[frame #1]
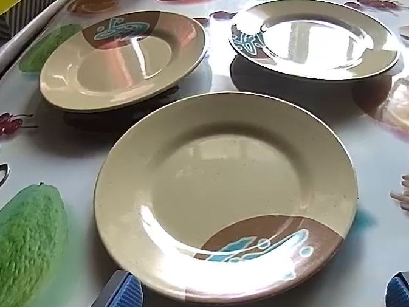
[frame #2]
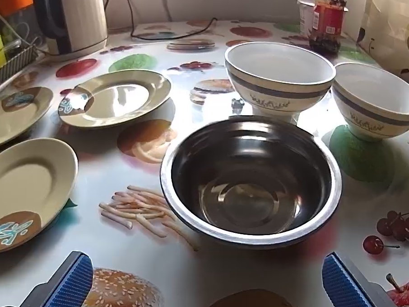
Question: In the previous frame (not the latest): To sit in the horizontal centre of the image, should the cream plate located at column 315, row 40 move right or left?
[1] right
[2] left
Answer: [2]

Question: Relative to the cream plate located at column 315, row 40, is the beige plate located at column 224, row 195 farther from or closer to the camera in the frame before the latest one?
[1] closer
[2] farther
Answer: [1]

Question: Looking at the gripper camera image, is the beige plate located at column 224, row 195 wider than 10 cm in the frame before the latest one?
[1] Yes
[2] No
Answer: [1]

